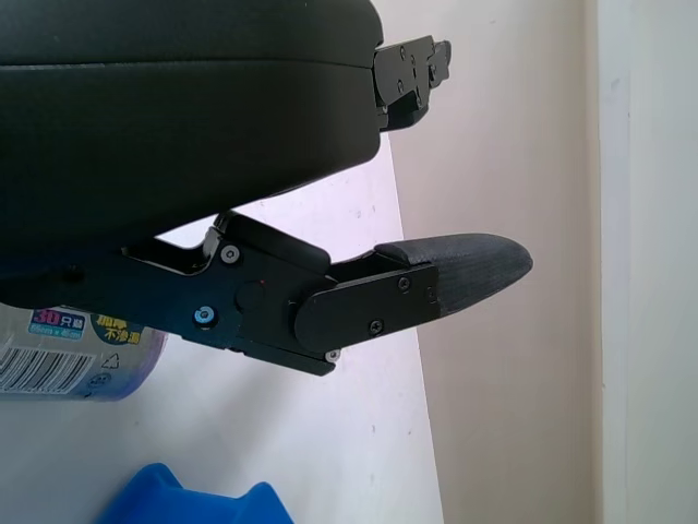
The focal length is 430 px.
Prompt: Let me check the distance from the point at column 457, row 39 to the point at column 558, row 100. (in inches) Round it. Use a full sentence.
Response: The distance from the point at column 457, row 39 to the point at column 558, row 100 is 6 inches.

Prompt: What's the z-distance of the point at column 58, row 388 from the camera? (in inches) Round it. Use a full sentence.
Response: The point at column 58, row 388 has a depth from the camera of 6 inches.

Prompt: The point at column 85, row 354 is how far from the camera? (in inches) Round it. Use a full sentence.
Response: The distance from the camera to the point at column 85, row 354 is 6 inches.

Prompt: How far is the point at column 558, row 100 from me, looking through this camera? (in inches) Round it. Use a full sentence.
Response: The distance between the camera and the point at column 558, row 100 comes out to 20 inches.

